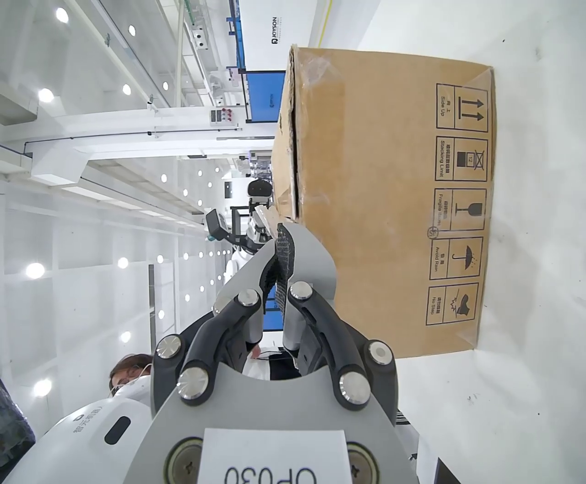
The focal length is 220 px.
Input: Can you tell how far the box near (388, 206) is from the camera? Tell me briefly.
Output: Around 169 mm.
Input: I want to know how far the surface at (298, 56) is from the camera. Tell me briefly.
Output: About 152 mm from the camera.
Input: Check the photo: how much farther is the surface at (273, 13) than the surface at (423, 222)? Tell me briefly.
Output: The gap is 2360 mm.
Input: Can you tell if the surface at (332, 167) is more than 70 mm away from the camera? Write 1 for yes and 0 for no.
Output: 1
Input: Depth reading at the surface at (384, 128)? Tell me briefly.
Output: Roughly 160 mm from the viewpoint.
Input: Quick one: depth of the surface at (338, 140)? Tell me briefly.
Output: I'd say 161 mm.
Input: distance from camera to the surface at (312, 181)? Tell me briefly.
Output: 166 mm from the camera.
